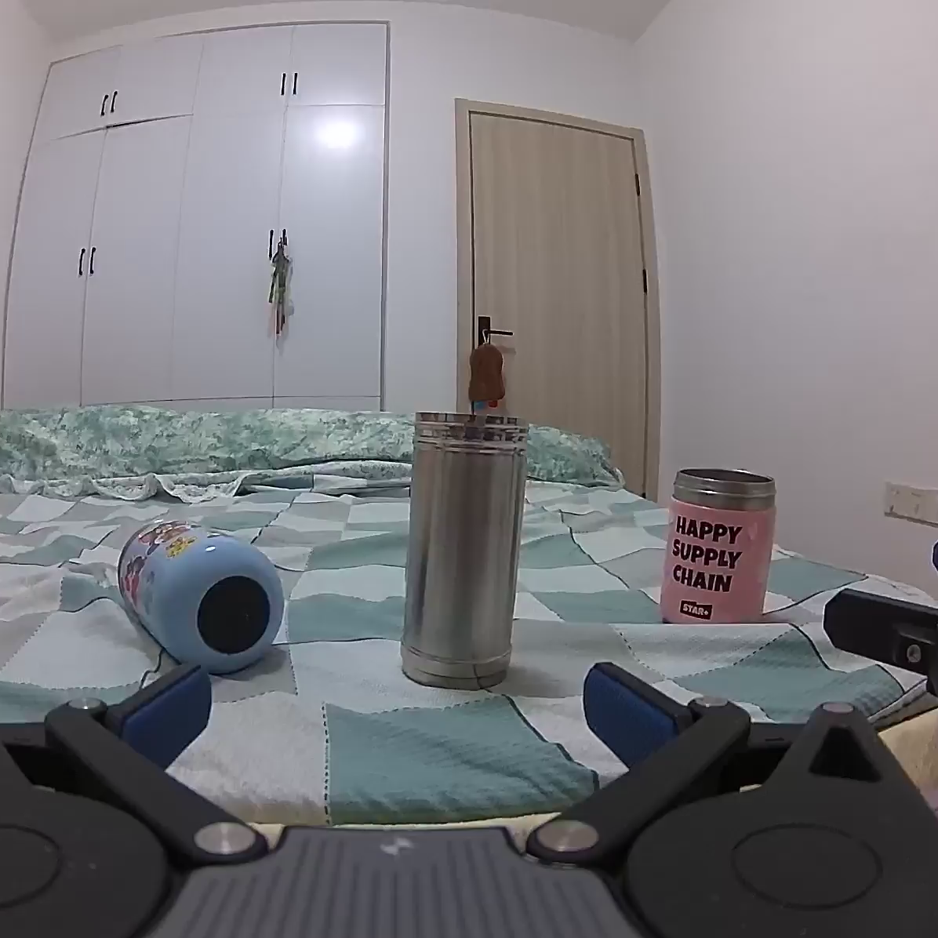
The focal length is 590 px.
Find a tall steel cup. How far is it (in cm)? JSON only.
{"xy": [461, 550], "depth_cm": 30.4}
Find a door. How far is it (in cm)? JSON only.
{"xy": [559, 299], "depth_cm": 230.1}
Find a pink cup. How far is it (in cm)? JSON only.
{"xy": [720, 547], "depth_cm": 34.7}
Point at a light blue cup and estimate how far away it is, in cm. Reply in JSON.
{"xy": [202, 601], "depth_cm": 30.3}
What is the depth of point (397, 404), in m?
2.308
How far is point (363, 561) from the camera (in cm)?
58.7
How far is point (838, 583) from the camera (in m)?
0.405
